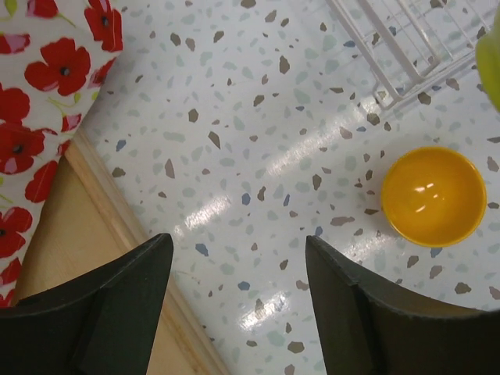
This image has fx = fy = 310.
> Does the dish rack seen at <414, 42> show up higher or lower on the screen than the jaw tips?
Higher
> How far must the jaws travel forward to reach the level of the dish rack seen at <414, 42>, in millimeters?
Approx. 329 millimeters
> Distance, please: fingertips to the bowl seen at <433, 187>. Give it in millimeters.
Approx. 317 millimeters
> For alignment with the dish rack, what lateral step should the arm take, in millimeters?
Right: 222 millimeters
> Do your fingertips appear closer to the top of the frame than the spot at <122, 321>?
Yes
